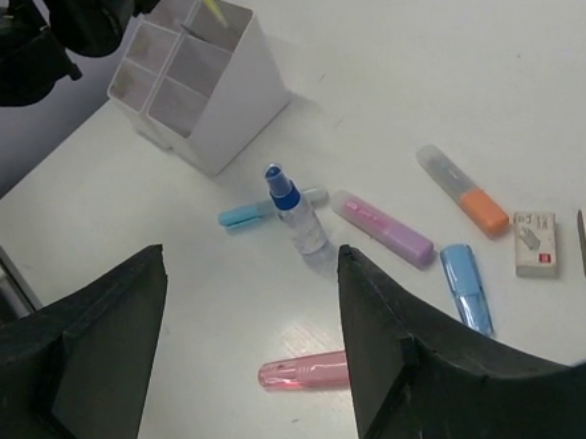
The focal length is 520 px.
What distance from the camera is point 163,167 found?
0.656m

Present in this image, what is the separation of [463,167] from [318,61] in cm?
25.8

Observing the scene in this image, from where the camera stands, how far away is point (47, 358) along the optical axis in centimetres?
7.4

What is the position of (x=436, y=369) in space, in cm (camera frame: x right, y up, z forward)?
(1.8, -1.9, 6.7)

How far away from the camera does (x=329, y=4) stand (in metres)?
0.731

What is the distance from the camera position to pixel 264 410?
0.450m

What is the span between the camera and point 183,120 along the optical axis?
2.136 ft

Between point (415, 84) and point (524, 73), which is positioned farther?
point (415, 84)

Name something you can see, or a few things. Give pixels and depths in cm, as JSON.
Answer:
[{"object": "orange-tipped marker", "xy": [462, 188], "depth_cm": 48.5}, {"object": "organizer", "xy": [219, 96], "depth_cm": 55.6}, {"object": "light blue pen", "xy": [256, 211], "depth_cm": 54.9}, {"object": "pink-purple marker", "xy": [382, 230], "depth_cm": 48.8}, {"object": "blue-capped bottle", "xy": [298, 219], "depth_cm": 44.8}, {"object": "pink marker", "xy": [305, 372], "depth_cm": 44.6}]

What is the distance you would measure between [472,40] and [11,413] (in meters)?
0.637

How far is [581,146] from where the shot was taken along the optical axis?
48.6 centimetres

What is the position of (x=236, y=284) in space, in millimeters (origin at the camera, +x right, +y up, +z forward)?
(-57, -65, 526)

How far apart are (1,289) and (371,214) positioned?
17.97 inches

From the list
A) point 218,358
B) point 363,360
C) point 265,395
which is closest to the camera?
point 363,360

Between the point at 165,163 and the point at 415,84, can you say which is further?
the point at 165,163

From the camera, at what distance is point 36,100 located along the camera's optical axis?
1.273 ft

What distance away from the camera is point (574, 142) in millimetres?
490

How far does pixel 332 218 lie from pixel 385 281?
1.378 feet
